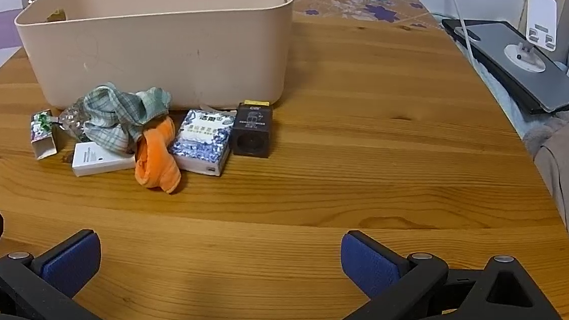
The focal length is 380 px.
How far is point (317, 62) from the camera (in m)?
0.484
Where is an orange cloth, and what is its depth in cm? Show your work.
Position in the image: (158, 164)
Opposite edges: (151, 126), (159, 189)
Span in pixels = √((159 − 151)² + (189 − 126)²) = 64 px
True span ≈ 5.5 cm
Depth = focal length × true span ÷ span in pixels = 380 × 5.5 ÷ 64 = 32.7 cm
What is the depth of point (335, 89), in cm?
43.3
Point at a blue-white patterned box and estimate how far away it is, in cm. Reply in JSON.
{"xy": [203, 141], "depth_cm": 34.0}
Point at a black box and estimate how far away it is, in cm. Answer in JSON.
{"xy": [252, 128], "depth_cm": 33.7}
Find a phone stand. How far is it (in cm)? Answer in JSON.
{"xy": [531, 55], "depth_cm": 57.8}
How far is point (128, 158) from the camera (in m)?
0.339
